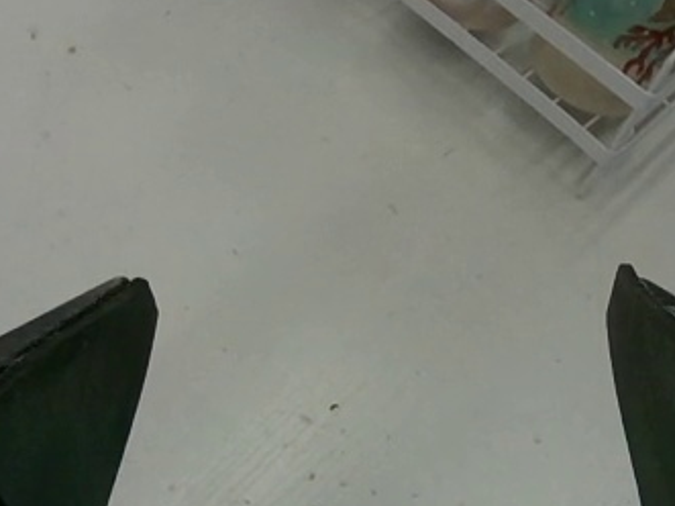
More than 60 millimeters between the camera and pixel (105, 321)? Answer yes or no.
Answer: yes
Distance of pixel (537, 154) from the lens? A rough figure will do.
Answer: 54 centimeters
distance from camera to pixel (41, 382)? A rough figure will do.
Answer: 11 centimeters
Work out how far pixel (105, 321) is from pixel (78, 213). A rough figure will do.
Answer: 35 centimeters
